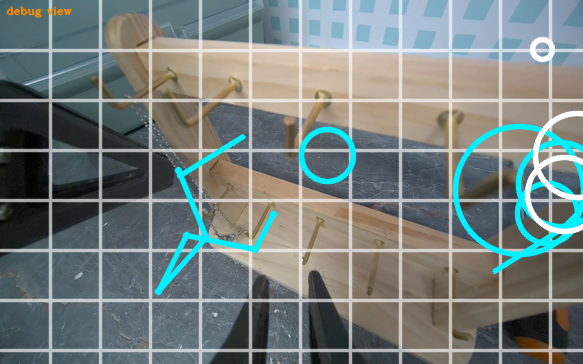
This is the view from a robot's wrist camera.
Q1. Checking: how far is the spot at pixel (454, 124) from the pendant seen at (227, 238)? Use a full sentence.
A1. In the real scene, the spot at pixel (454, 124) and the pendant seen at (227, 238) are separated by 0.210m, point to point.

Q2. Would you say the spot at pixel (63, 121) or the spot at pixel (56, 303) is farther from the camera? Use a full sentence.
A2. Of the spot at pixel (63, 121) and the spot at pixel (56, 303), the camera is farther from the spot at pixel (56, 303).

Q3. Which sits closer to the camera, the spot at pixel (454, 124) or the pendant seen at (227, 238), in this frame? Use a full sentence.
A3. Between the pendant seen at (227, 238) and the spot at pixel (454, 124), the nearer to the camera turns out to be the spot at pixel (454, 124).

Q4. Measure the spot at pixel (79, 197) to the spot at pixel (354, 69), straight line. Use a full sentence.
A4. The spot at pixel (354, 69) lies at a distance from the spot at pixel (79, 197) of about 0.138m.

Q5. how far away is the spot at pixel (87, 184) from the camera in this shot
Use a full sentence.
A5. The photo places the spot at pixel (87, 184) at a depth of 0.122m.

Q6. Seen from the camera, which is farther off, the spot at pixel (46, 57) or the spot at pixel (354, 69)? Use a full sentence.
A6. Ranking the spot at pixel (46, 57) and the spot at pixel (354, 69) by depth, the farther comes out as the spot at pixel (46, 57).

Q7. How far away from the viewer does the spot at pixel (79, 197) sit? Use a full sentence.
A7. The range from the camera to the spot at pixel (79, 197) is 0.102m.

